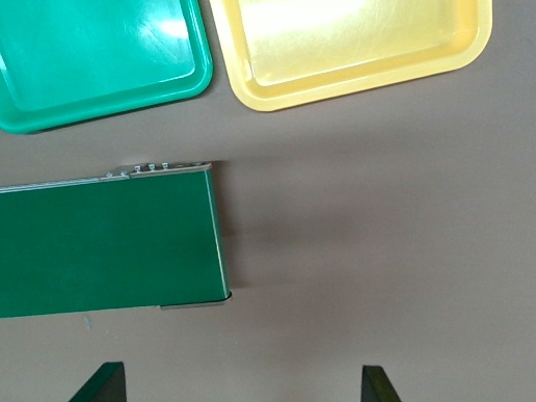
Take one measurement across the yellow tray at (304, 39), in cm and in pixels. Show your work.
Actual span ≈ 26.3 cm
Opposite edges: (221, 44), (484, 44)
Apparent span = 484 - 221 = 263 px
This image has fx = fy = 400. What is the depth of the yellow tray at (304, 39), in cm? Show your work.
Distance = focal length * actual span / apparent span = 400 * 26.3 / 263 = 40.0 cm
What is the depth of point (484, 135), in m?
0.454
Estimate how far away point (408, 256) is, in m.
0.510
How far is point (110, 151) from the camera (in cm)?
46.9
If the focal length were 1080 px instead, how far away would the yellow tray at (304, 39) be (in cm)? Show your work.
Distance = focal length * actual span / apparent span = 1080 * 26.3 / 263 = 108.0 cm
